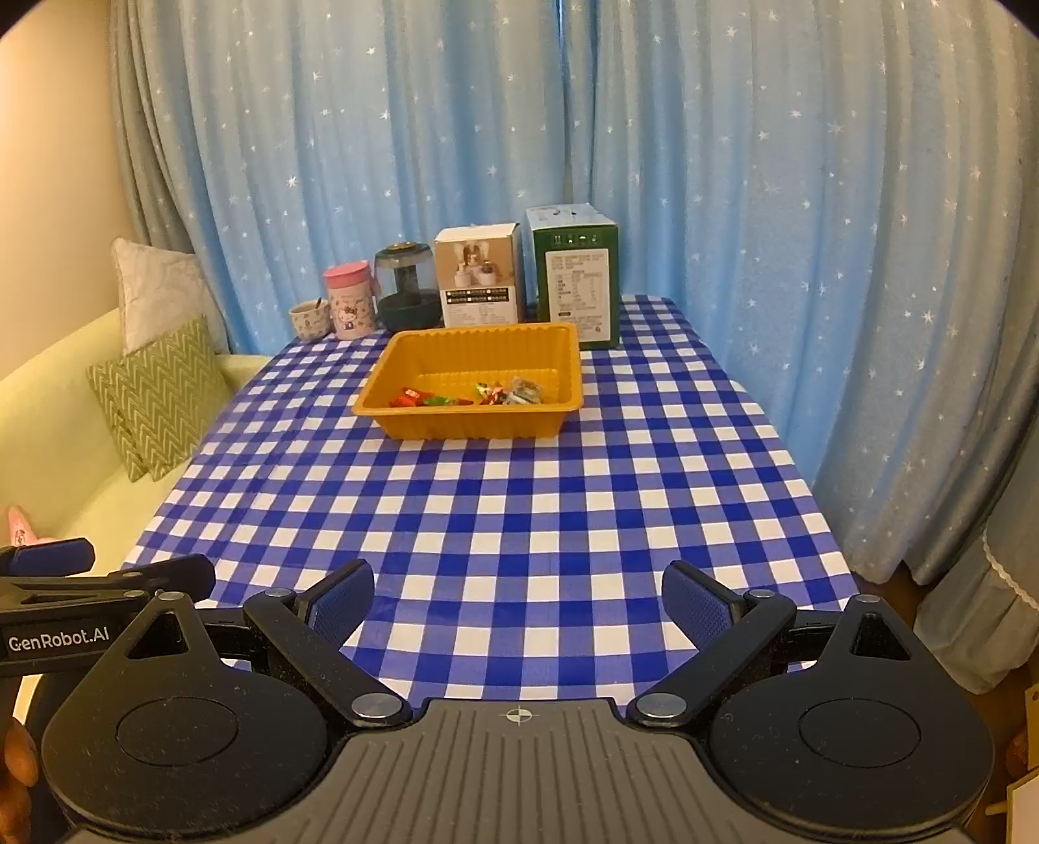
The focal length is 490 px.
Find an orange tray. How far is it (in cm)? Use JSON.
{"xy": [445, 361], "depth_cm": 71.6}
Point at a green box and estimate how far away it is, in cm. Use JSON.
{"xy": [575, 241], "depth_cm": 66.1}
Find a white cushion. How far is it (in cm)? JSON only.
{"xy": [163, 291], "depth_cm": 116.6}
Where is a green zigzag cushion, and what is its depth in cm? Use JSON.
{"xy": [175, 391], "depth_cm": 115.9}
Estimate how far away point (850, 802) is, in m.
0.033
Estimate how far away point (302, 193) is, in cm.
106.3
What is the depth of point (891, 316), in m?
0.803
